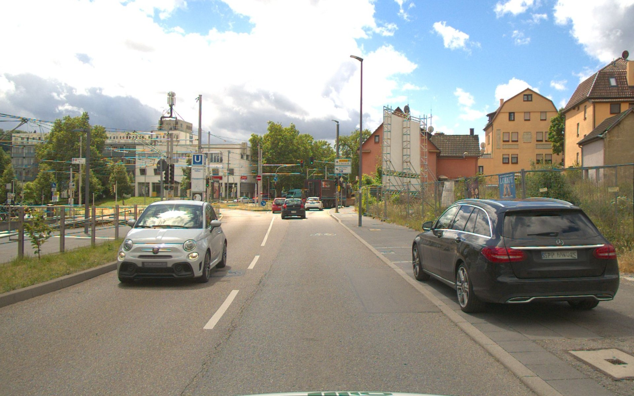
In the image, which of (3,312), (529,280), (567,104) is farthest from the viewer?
(567,104)

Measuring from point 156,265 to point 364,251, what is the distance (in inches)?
284

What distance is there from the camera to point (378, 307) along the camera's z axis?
755 centimetres

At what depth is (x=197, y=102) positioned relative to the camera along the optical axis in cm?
4776

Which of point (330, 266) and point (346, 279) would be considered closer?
point (346, 279)

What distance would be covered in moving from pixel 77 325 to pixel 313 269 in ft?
20.2

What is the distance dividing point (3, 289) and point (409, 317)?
6312mm

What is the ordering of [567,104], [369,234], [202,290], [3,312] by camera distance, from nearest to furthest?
[3,312]
[202,290]
[369,234]
[567,104]

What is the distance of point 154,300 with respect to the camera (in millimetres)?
8331

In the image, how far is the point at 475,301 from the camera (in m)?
6.83

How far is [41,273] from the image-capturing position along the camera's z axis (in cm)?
1009

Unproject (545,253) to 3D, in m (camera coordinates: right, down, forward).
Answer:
(2.63, 0.66, 6.26)

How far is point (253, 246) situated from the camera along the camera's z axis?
18.8m

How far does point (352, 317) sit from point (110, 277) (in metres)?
6.24

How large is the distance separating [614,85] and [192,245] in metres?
61.4

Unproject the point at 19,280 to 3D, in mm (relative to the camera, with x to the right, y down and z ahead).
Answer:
(-5390, 1450, 9498)

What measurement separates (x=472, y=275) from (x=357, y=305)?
1.77 metres

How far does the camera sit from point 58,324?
6.52 metres

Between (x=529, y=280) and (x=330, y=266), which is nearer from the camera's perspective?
(x=529, y=280)

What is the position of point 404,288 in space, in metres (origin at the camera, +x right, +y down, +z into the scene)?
(1.42, 1.54, 9.24)

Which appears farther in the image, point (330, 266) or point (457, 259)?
point (330, 266)

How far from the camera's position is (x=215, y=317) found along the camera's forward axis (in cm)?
700

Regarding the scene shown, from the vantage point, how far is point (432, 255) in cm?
894
